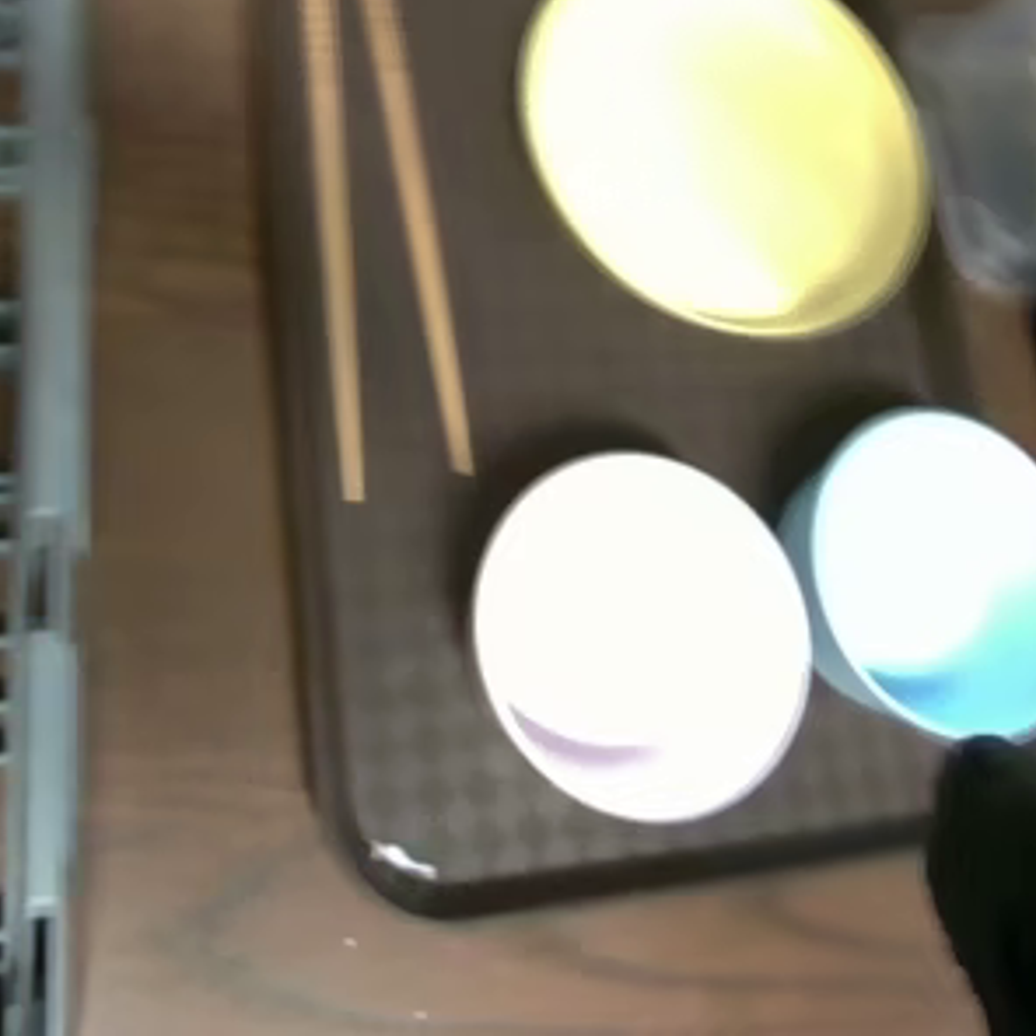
[request] If something struck the light blue bowl at (929, 530) on its left as seen in the photo, would the light blue bowl at (929, 530) move toward the edge or the middle of the frame?
[reply] The edge
[request] Suppose the image is cut down the middle and the two halves trade places. Would the light blue bowl at (929, 530) then sit in the right-hand half?
[reply] No
